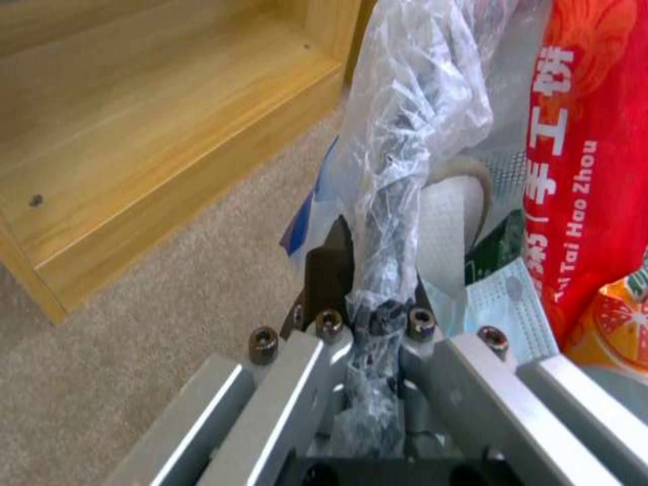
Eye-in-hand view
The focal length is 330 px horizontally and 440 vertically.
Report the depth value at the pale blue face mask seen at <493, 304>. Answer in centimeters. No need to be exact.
17 cm

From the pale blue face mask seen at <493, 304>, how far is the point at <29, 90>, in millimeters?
630 mm

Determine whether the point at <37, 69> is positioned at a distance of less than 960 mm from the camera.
yes

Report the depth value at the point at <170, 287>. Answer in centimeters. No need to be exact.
49 cm

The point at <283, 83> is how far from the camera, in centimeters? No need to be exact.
64 cm

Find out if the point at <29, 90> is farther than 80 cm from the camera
no

